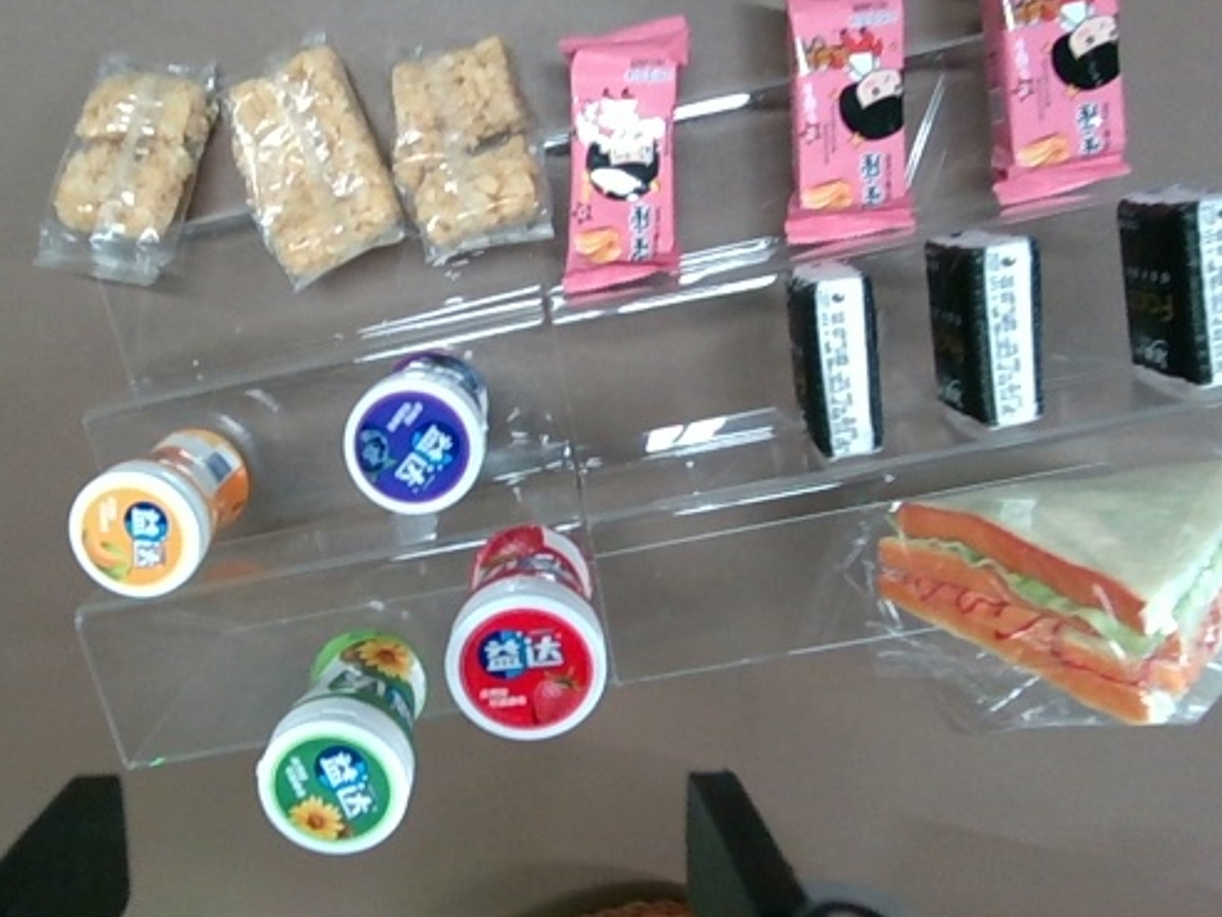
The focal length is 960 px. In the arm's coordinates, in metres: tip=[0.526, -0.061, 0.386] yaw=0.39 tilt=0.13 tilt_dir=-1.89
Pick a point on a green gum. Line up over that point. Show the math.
Green gum: pixel (339, 756)
Where the gripper would land: (517, 392)
Error right in the image ≈ -0.055 m
Error up in the image ≈ -0.092 m
Image right, in the arm's axes = (cos(yaw), sin(yaw)) = (cos(0.39), sin(0.39)) = (0.925, 0.380)
Image up, in the arm's axes = (-sin(yaw), cos(yaw)) = (-0.380, 0.925)
Move = error right × image right + error up × image up = -0.055 × (0.925, 0.380) + (-0.092) × (-0.380, 0.925) = (-0.016, -0.106) m
Goal = tip + move = (0.526, -0.061) + (-0.016, -0.106) = (0.510, -0.167) m
Length of the move = √((-0.016)² + (-0.106)²) = 0.107 m
Already lined up (within 0.02 m)? 0.107 ≥ 0.02, so no
